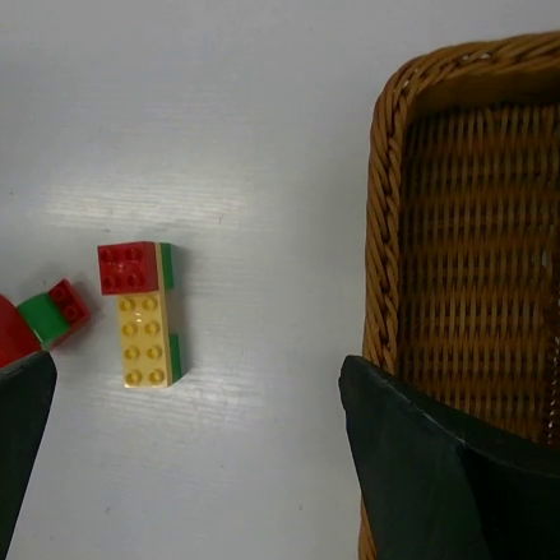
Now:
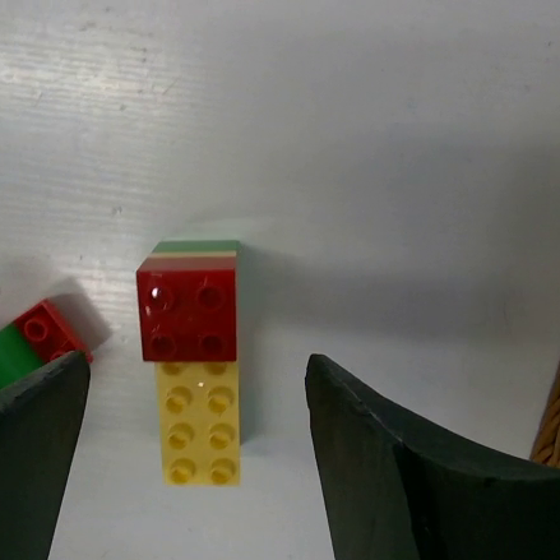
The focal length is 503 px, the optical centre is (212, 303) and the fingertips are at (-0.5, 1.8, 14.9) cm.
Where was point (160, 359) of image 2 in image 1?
[107, 292]
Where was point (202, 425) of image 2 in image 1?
[143, 346]
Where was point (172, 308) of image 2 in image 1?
[113, 262]
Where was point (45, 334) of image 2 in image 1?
[63, 296]
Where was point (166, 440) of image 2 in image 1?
[123, 356]
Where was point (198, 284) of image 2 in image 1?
[126, 249]
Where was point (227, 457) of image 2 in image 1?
[159, 365]
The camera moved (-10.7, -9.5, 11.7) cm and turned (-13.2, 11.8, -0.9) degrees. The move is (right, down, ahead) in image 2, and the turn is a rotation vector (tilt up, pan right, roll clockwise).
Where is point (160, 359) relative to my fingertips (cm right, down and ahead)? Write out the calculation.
Match in image 1: (107, 292)
Lens distortion: small
Corrected for the turn = (107, 292) rotated by (13.2, -11.8, 0.9) degrees = (-13, 165)
Disparity in y = 165 - 359 = -194 px
Pixels from centre = 165 - 303 = -138 px
Depth = (focal length × move down - pixels from centre × move ahead) / disparity = (503 × (-9.5) - (-138) × 11.7) / (-194) = (-4778.5 - (-1614.6)) / (-194) = -3163.9 / (-194) = 16.3 cm
Right of the camera = (x - centre x) × depth / focal length = (160 - 212) × 16.3 / 503 = -1.7 cm
Down from the camera = (y - centre y) × depth / focal length = (359 - 303) × 16.3 / 503 = 1.8 cm
Offset = (right, down, depth) - fingertips = (-1.7, 1.8, 16.3) - (-0.5, 1.8, 14.9) = (-1.2, 0.0, 1.4) cm
Between the fingers? maybe
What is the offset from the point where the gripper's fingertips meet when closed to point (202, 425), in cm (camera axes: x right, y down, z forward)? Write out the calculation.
Match in image 1: (143, 346)
Lens distortion: small
Corrected for the turn = (143, 346) rotated by (13.2, -11.8, 0.9) degrees = (32, 226)
Disparity in y = 226 - 425 = -199 px
Pixels from centre = 226 - 303 = -77 px
Depth = (focal length × move down - pixels from centre × move ahead) / disparity = (503 × (-9.5) - (-77) × 11.7) / (-199) = (-4778.5 - (-900.9)) / (-199) = -3877.6 / (-199) = 19.5 cm
Right of the camera = (x - centre x) × depth / focal length = (202 - 212) × 19.5 / 503 = -0.4 cm
Down from the camera = (y - centre y) × depth / focal length = (425 - 303) × 19.5 / 503 = 4.7 cm
Offset = (right, down, depth) - fingertips = (-0.4, 4.7, 19.5) - (-0.5, 1.8, 14.9) = (0.1, 2.9, 4.6) cm
Between the fingers? no
